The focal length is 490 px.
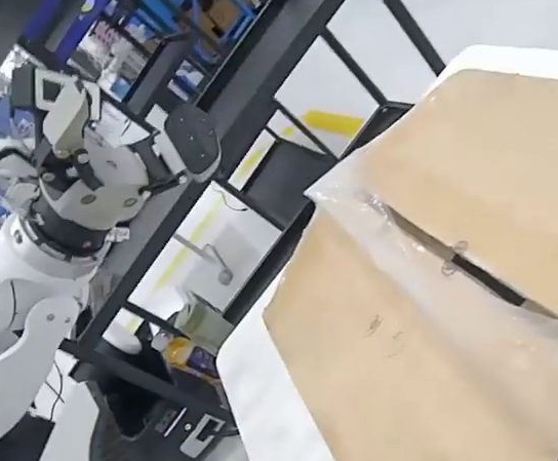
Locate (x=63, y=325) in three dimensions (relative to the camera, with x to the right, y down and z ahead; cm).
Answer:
(-20.6, 9.5, 49.9)

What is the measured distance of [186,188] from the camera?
0.791 m

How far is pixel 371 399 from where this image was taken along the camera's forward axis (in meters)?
0.242

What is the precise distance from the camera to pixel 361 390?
0.828 feet

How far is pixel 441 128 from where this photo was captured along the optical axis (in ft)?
1.090

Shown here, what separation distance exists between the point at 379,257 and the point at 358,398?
0.295ft

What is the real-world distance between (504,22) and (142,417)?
1772 mm

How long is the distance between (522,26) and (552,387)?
1.877 metres

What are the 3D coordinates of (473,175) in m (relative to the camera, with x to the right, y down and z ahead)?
(0.107, -0.030, 0.276)

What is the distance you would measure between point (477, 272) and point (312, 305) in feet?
0.432

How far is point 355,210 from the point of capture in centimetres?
34.8

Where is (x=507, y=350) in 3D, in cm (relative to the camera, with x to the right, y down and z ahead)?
(9.3, 5.0, 19.0)

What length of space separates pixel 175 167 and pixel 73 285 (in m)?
0.147

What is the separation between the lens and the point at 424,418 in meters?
0.207

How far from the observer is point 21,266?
457 millimetres

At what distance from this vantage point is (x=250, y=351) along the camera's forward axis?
664 mm

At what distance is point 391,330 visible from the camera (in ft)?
0.846
